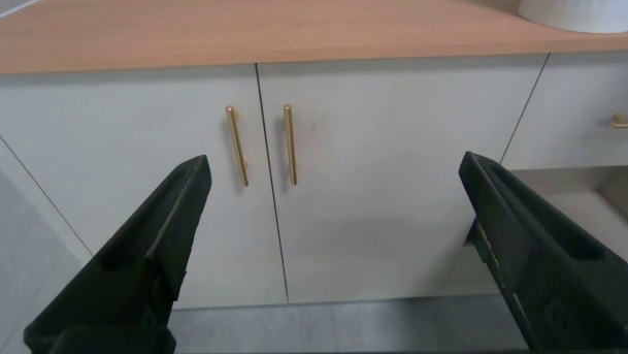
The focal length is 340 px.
Which is the more distant of pixel x=433, y=269 and the cupboard doors at x=374, y=197?
Answer: It would be pixel x=433, y=269.
Which is the more distant of pixel x=379, y=141 and pixel x=472, y=70?
Answer: It would be pixel x=379, y=141.
Which is the more distant of pixel x=197, y=314 and pixel x=96, y=124?
Answer: It would be pixel x=197, y=314.
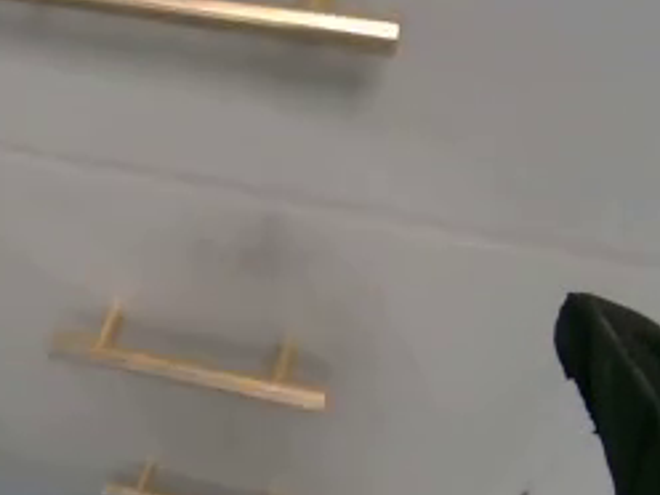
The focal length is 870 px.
Which is the more distant of pixel x=493, y=208 and pixel x=195, y=363?
Answer: It would be pixel x=195, y=363.
Which is the more distant of pixel x=453, y=166 and pixel x=408, y=459?
Answer: It would be pixel x=408, y=459.
